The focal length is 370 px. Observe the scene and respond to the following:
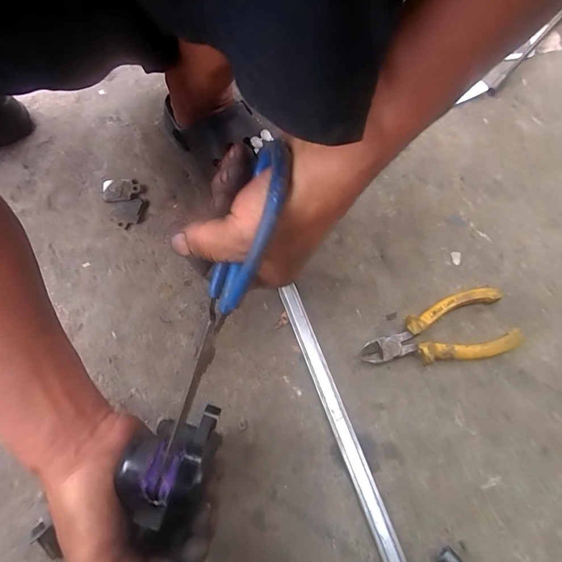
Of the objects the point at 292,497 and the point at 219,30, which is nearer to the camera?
the point at 219,30

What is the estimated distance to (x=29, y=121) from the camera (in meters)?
0.468

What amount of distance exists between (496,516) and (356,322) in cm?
18.7

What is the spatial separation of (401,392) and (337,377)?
0.188 ft

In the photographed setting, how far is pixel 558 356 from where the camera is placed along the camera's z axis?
34.3 cm

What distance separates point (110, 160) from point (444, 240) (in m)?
0.392

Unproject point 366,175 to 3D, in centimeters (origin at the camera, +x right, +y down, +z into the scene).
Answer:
(4.3, -5.3, 18.8)

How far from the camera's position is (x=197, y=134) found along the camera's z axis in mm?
365

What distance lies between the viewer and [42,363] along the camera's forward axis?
237 mm

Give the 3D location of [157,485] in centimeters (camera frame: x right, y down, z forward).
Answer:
(-7.7, 12.7, 23.3)

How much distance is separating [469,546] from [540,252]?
0.284 metres

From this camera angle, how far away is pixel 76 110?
492mm

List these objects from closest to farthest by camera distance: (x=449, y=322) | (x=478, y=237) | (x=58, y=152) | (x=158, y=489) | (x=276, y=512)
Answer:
(x=158, y=489), (x=276, y=512), (x=449, y=322), (x=478, y=237), (x=58, y=152)

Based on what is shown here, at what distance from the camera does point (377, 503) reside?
292mm

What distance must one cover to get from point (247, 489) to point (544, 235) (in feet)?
1.278

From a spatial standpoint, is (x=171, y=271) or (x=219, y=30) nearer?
(x=219, y=30)

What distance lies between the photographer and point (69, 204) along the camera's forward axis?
0.423 metres

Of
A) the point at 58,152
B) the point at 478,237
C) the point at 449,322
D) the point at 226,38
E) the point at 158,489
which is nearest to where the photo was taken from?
the point at 226,38

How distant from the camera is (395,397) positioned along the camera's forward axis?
330 mm

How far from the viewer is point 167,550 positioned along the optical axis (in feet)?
0.784

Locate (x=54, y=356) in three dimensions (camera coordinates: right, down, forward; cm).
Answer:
(-14.9, 5.0, 24.7)

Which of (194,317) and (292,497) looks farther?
(194,317)

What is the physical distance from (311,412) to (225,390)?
0.079 m
